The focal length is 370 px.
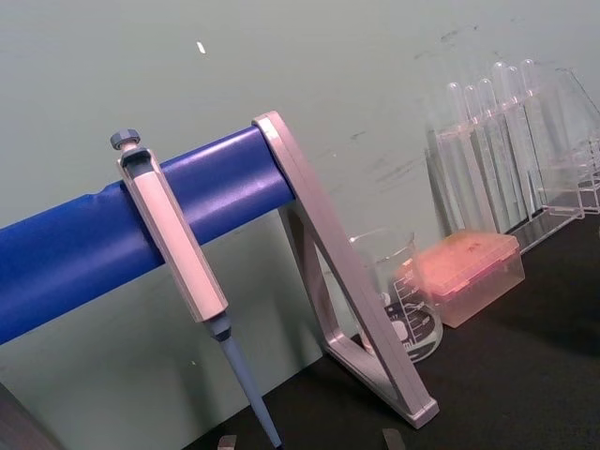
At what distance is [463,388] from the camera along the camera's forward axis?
367mm

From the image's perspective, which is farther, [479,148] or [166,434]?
[479,148]

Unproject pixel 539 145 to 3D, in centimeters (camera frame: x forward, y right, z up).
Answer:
(60.1, 39.1, 12.1)

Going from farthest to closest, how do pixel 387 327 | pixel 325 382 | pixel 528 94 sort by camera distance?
pixel 528 94 → pixel 325 382 → pixel 387 327

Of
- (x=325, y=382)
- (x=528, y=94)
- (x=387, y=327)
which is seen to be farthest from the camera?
(x=528, y=94)

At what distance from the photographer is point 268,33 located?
444mm

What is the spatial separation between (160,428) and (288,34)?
48.9 centimetres

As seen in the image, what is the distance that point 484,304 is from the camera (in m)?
0.46

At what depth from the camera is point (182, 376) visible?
41.8 centimetres

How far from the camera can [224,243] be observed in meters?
0.43

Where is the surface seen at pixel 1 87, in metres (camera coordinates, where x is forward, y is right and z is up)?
(0.355, -0.291, 0.128)

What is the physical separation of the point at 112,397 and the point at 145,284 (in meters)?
0.12

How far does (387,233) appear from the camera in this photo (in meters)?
0.52

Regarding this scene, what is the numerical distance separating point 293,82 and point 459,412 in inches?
15.95

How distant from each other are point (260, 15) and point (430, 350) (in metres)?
0.44

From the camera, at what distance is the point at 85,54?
379mm

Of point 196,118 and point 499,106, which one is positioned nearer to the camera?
point 196,118

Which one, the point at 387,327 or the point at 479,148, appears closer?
the point at 387,327

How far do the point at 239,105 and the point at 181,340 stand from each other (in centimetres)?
27.9

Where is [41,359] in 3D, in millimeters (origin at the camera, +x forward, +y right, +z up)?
(360, -256, -138)

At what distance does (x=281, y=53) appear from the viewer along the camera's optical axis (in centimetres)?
45.3

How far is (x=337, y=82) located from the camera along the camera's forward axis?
1.585 feet

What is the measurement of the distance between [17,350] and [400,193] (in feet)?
1.60
